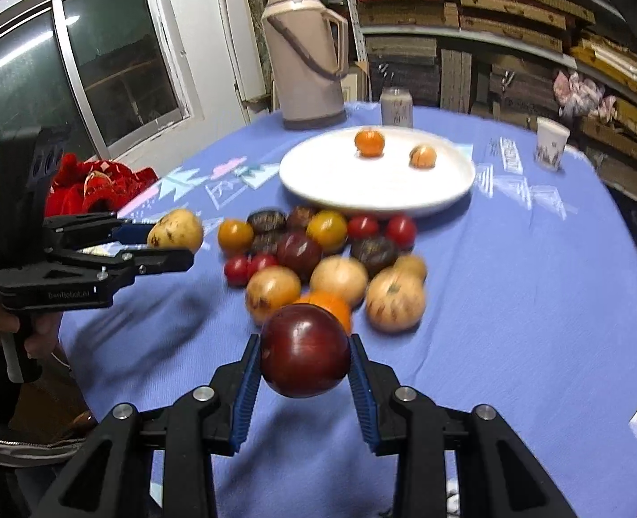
Between the point at [322, 207] and the red cloth near [93, 186], the distance is 794 mm.
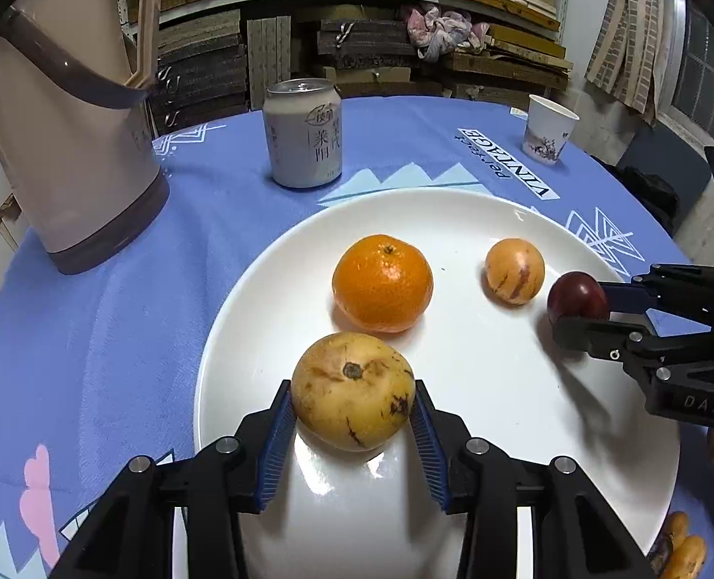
Between the speckled yellow fruit near [353, 390] and the white plate near [476, 220], the distance is 151 mm.
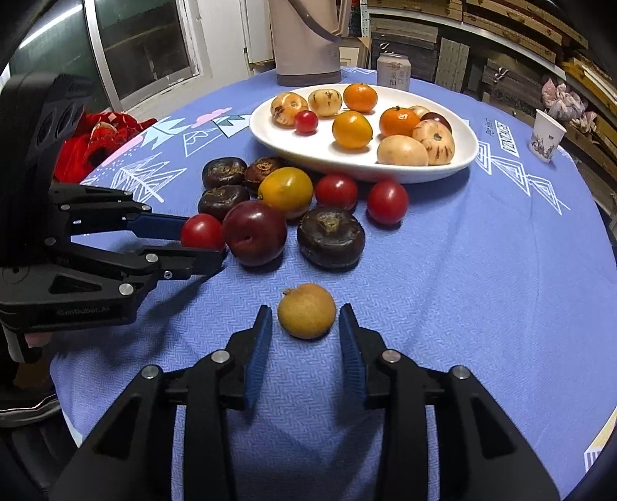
Between the small tan fruit near [307, 310] and the point at [198, 163], the distance is 231 mm.
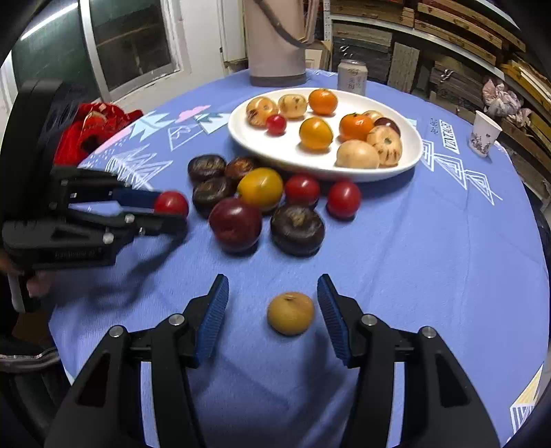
Between the small tan fruit near [291, 314] and the point at [442, 177], the distance is 269 mm.
